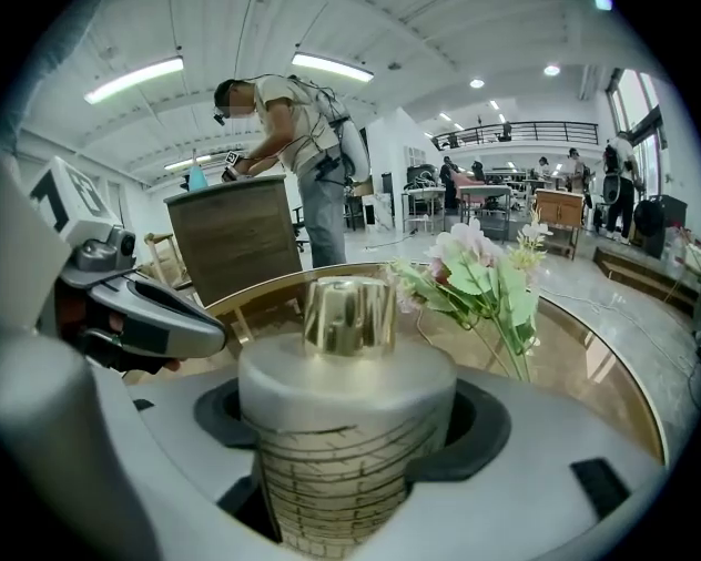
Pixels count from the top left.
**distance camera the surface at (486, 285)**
5 in

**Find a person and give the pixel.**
(305, 141)

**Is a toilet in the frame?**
Nope

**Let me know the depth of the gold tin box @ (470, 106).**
I'd need a view that shows the gold tin box, and this one doesn't.

